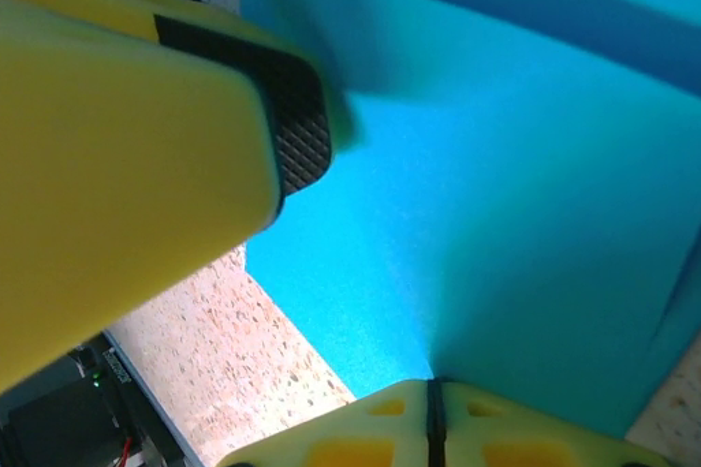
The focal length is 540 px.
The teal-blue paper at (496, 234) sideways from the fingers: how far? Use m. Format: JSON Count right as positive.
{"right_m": 0.007}
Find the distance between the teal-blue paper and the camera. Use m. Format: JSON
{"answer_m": 0.070}
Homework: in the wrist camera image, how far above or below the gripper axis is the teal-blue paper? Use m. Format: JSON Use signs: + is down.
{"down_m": -0.038}
